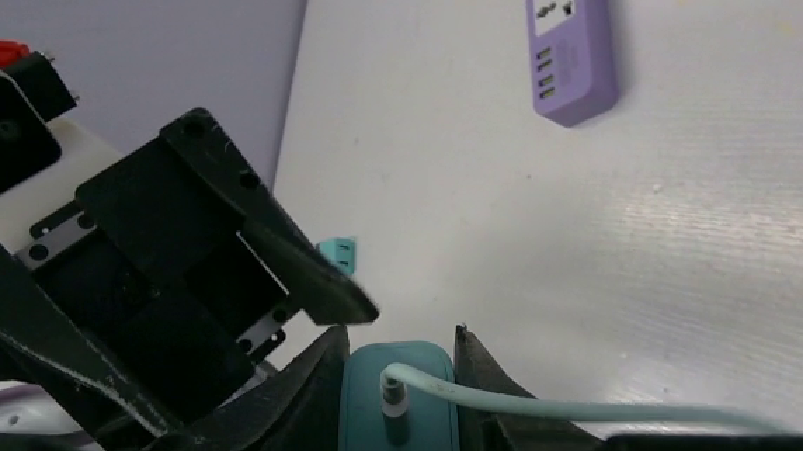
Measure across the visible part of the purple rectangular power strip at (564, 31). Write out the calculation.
Real size ≈ 5.7 cm
Edges: (528, 34), (609, 28)
Size in the image = √((609 - 528)² + (34 - 28)²) = 81 px
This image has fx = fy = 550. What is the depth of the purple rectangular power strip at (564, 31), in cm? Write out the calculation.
Distance = focal length × real size / size in the image = 550 × 5.7 / 81 = 38.7 cm
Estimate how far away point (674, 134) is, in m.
0.34
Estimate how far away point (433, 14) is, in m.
0.55
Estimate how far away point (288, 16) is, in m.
0.81
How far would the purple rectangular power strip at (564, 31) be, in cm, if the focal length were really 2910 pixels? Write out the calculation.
Distance = focal length × real size / size in the image = 2910 × 5.7 / 81 = 204.8 cm
